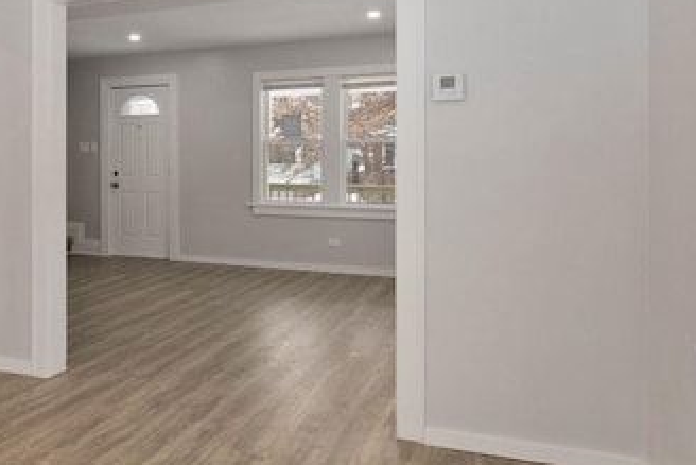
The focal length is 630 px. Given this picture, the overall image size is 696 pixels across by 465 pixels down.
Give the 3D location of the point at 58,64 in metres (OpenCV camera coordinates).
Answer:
(-1.60, -0.93, 3.20)

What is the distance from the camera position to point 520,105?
102 inches

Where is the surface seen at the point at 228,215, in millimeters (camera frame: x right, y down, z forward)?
(-1424, -204, 7249)

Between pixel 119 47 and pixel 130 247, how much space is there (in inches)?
97.4

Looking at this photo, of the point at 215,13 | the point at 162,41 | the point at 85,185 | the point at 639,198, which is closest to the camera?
the point at 639,198

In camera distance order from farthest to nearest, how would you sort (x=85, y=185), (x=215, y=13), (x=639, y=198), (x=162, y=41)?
(x=85, y=185), (x=162, y=41), (x=215, y=13), (x=639, y=198)

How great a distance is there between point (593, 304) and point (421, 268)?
63cm

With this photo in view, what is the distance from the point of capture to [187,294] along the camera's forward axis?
18.2 feet

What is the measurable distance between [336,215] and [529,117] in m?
4.41

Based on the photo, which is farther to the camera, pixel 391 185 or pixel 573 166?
pixel 391 185

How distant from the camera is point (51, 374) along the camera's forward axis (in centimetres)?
328

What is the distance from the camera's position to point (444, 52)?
264cm

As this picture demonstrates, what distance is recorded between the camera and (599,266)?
8.50ft

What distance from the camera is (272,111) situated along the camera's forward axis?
23.4 feet

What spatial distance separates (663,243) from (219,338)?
9.06ft

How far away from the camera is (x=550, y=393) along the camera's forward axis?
106 inches

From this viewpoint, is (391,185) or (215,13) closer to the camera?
(215,13)

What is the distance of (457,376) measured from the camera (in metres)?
2.76

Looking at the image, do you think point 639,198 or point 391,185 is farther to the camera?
point 391,185

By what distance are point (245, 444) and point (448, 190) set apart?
1.35 m

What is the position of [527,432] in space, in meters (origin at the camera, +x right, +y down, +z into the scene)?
(0.67, 0.77, 2.72)

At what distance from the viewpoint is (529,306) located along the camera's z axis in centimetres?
266

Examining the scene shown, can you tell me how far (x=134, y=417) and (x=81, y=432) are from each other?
0.87 feet
